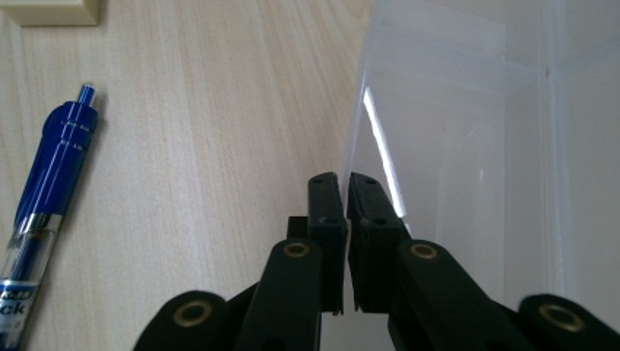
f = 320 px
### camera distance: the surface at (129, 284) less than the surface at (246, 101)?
Yes.

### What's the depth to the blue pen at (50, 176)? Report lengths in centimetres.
Estimated at 11.3 cm.

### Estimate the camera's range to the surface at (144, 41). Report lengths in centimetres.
It's roughly 14.3 cm from the lens.

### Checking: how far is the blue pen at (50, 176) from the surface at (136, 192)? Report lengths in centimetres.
2.8 cm or so.

